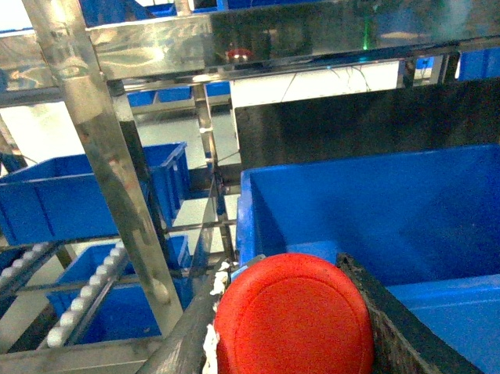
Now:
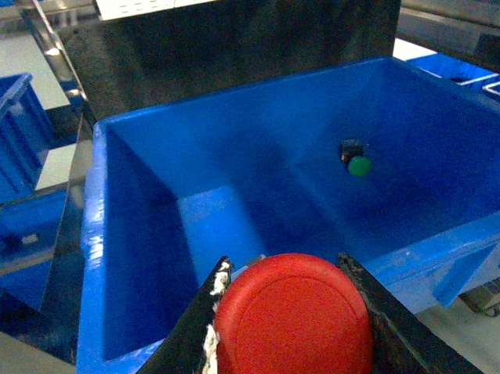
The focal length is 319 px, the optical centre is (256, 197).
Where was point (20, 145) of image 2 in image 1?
[172, 191]
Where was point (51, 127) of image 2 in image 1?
[189, 182]
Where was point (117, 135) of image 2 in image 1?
[255, 183]
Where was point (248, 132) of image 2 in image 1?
[356, 195]
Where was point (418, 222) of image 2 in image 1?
out of view
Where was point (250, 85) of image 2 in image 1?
[363, 157]
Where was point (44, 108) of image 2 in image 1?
[188, 168]
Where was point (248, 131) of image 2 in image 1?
[356, 195]
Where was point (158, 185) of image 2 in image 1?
[274, 229]
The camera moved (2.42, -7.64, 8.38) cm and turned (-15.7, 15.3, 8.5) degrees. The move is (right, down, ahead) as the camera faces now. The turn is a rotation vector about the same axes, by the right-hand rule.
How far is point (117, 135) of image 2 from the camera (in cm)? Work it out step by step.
In image 1: (255, 183)
Lens distortion: small
Corrected for the turn = (255, 183) rotated by (15.7, -15.3, -8.5) degrees = (156, 97)
Shift in x = 156 - 117 = 39 px
Pixels from centre = 156 - 256 = -100 px
Depth = (focal length * move right - pixels from centre * move ahead) / shift = (319 * 2.42 - (-100) * 8.38) / 39 = (771.98 - (-838)) / 39 = 1609.98 / 39 = 41.3 cm
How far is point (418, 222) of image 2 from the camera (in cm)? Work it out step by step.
In image 1: out of view, so can't triangulate
Depth ≈ 46.1 cm
